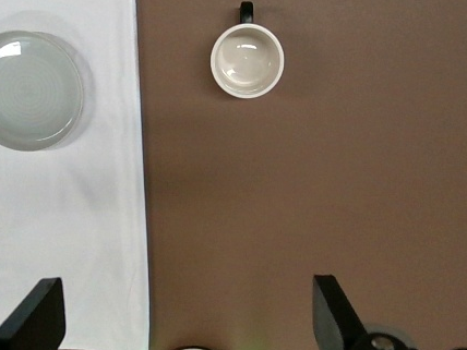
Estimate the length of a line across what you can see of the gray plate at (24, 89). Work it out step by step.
Real size ≈ 18.6 cm
Opposite edges: (18, 30), (29, 151)
Apparent size = sqrt((29 - 18)^2 + (151 - 30)^2) = 121 px
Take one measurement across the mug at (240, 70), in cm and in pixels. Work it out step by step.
Real size ≈ 10.4 cm
Opposite edges: (226, 93), (267, 30)
Apparent size = sqrt((267 - 226)^2 + (93 - 30)^2) = 75 px
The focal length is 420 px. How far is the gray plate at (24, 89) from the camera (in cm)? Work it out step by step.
Distance = focal length * real size / apparent size = 420 * 18.6 / 121 = 64.6 cm
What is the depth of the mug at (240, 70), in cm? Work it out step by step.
Distance = focal length * real size / apparent size = 420 * 10.4 / 75 = 58.2 cm
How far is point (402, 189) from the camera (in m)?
0.66
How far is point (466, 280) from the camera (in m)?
0.68
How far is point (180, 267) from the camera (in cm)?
70.0
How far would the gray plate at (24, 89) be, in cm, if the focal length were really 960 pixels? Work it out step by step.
Distance = focal length * real size / apparent size = 960 * 18.6 / 121 = 147.6 cm
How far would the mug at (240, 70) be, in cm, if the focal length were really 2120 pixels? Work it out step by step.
Distance = focal length * real size / apparent size = 2120 * 10.4 / 75 = 294.0 cm
